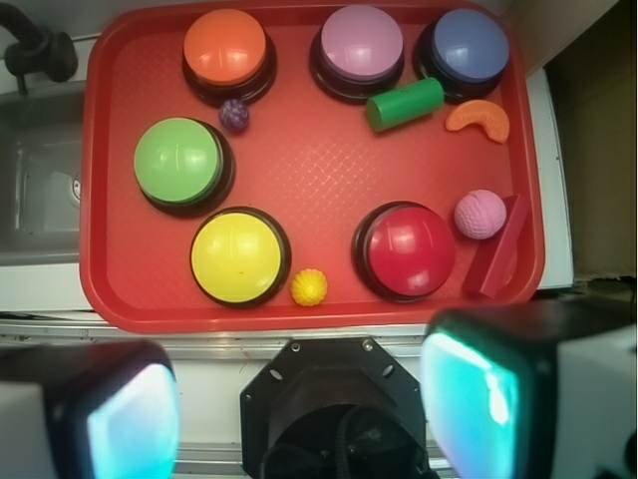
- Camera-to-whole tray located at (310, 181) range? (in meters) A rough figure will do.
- About 0.29 m.
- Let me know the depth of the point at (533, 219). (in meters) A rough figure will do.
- About 0.27 m.
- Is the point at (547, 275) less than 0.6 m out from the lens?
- Yes.
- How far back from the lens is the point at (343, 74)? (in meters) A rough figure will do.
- About 0.27 m.
